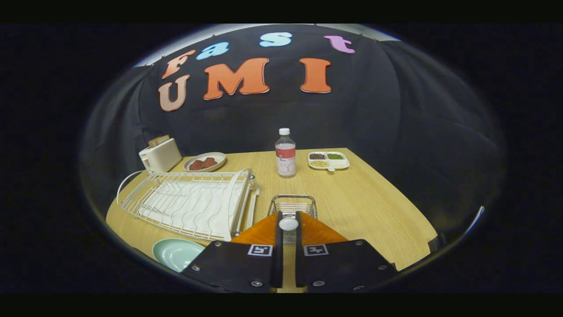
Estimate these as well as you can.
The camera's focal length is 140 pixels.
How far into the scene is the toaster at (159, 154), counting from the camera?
Approx. 43.8 centimetres.
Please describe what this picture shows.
A gripper is positioned over a light wooden table holding a bottle, a white dish rack, a toaster and several dishes, with colourful letters on a dark curtain behind.
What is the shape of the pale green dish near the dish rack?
Round
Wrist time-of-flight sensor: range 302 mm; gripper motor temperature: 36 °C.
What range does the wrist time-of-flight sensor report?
The wrist time-of-flight sensor reports a range of 302 mm.
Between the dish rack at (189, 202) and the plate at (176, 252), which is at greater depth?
The dish rack.
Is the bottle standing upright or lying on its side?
Standing upright
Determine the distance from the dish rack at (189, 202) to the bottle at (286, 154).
Approx. 31.3 centimetres.
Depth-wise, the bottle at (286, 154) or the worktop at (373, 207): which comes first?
The worktop.
